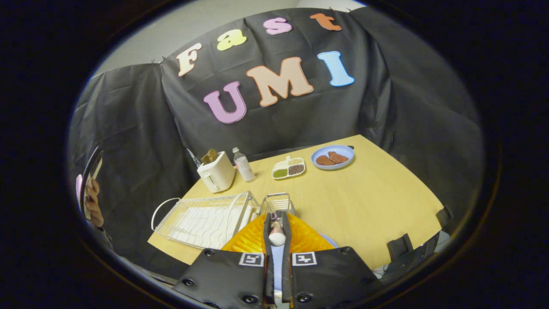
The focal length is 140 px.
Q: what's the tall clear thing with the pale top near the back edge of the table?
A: a bottle
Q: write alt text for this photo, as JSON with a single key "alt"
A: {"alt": "Fisheye view from a gripper over a light wooden table with kitchen items, in front of a black cloth with colorful letters"}
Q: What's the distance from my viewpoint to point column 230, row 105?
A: Roughly 87.6 centimeters
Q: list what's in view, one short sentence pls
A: There's a wooden table with a white toaster, a bottle, a divided dish, a blue plate of brown food and a wire rack, plus a gripper and colorful letters on black cloth.
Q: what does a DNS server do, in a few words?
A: turns domain names into IP addresses
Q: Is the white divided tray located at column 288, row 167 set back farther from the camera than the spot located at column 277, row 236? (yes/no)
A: Yes
